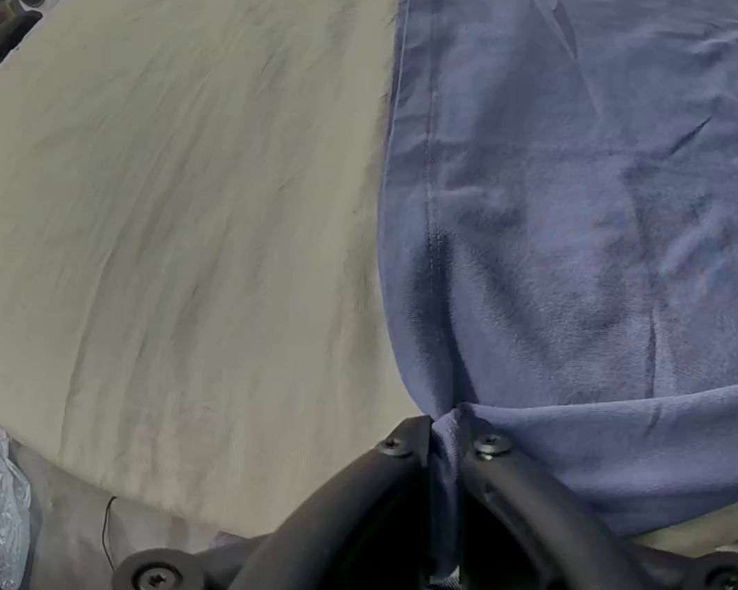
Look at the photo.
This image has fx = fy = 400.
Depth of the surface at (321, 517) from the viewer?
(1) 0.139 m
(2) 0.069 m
(2)
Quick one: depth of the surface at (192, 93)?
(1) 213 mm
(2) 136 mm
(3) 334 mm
(1)
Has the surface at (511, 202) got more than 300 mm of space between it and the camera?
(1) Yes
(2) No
(2)
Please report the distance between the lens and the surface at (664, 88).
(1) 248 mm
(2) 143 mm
(2)
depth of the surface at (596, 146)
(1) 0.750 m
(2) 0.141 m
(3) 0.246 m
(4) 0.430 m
(2)
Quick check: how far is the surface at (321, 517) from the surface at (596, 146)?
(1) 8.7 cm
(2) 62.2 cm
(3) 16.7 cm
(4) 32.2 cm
(3)
